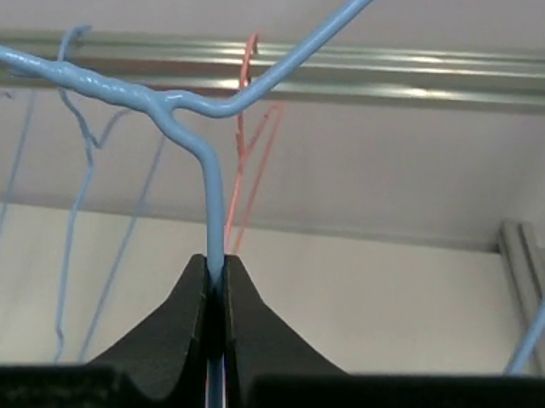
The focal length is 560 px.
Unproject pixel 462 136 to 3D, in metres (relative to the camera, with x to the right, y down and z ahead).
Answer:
(0.253, -0.091, 0.769)

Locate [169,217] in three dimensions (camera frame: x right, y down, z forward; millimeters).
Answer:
(-177, 23, 939)

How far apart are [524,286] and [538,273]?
3.0 cm

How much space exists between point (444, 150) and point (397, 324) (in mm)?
250

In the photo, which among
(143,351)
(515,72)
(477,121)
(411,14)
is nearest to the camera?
(143,351)

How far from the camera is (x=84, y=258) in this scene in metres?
0.864

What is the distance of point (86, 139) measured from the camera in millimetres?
828

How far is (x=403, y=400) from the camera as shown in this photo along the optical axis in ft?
0.113

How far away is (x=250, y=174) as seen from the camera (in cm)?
85.1

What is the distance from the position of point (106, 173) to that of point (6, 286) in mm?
232

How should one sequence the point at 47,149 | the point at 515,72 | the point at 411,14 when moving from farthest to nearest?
1. the point at 47,149
2. the point at 411,14
3. the point at 515,72

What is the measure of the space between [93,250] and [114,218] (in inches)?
2.79

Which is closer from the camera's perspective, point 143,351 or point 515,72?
point 143,351

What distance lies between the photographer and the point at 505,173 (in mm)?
810

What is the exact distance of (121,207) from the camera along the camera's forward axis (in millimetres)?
936

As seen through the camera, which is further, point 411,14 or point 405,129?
point 405,129

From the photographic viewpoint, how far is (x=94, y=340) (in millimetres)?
768

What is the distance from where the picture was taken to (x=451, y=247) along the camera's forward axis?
0.910 metres

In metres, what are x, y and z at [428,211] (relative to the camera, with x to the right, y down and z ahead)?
(0.238, 0.012, 0.881)

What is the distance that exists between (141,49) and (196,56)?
0.121 feet

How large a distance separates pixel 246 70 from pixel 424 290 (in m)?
0.583

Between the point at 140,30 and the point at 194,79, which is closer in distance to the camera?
the point at 194,79

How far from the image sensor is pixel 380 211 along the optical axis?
2.921 feet
